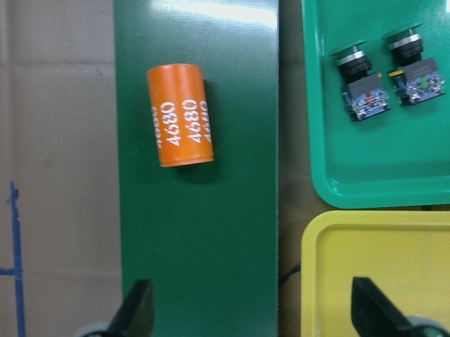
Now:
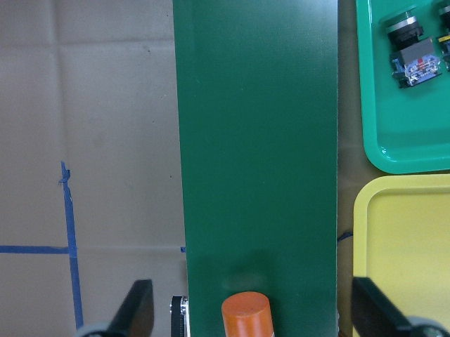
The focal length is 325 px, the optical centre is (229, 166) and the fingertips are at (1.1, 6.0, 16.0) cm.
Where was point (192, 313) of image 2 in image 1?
out of view
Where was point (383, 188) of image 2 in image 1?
[333, 223]
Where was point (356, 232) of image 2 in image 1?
[303, 267]
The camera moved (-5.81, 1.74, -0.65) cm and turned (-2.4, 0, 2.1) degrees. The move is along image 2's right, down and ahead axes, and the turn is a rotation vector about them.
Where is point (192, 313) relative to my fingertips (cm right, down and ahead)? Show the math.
Same point in image 1: out of view, so can't triangulate
Estimated depth ≈ 33.3 cm
Right of the camera = (x − centre x) × depth ÷ focal length = (192 − 229) × 33.3 ÷ 325 = -3.8 cm
Down from the camera = (y − centre y) × depth ÷ focal length = (313 − 166) × 33.3 ÷ 325 = 15.1 cm
Offset = (right, down, depth) − fingertips = (-3.8, 15.1, 33.3) − (1.1, 6.0, 16.0) = (-4.9, 9.1, 17.3) cm
Would closing now pinch that exact spot? no
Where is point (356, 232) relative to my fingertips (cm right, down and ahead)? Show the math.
Same point in image 1: (303, 267)
Lens distortion: small
With the camera's turn undone = (303, 267) rotated by (2.4, 0, -2.1) degrees = (305, 250)
Shift in x = 305 − 356 = -51 px
Pixels from centre = 305 − 229 = 76 px
Depth = (focal length × move right − pixels from centre × move ahead) ÷ shift = (325 × (-5.81) − 76 × (-0.65)) ÷ (-51) = (-1888.25 − (-49.4)) ÷ (-51) = -1838.85 ÷ (-51) = 36.1 cm
Right of the camera = (x − centre x) × depth ÷ focal length = (356 − 229) × 36.1 ÷ 325 = 14.1 cm
Down from the camera = (y − centre y) × depth ÷ focal length = (232 − 166) × 36.1 ÷ 325 = 7.3 cm
Offset = (right, down, depth) − fingertips = (14.1, 7.3, 36.1) − (1.1, 6.0, 16.0) = (13.0, 1.3, 20.1) cm
Would closing now pinch that exact spot? no
